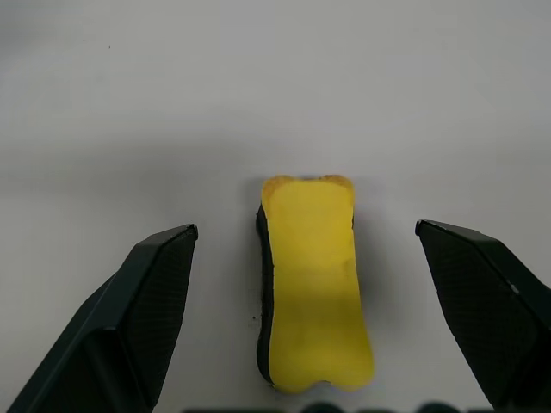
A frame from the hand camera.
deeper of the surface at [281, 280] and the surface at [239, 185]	the surface at [239, 185]
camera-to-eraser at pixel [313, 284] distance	0.109 m
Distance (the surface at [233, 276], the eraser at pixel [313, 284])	0.033 m
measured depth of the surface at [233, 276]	0.126 m
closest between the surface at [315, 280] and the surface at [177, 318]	the surface at [177, 318]
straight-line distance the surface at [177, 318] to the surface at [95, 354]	0.029 m
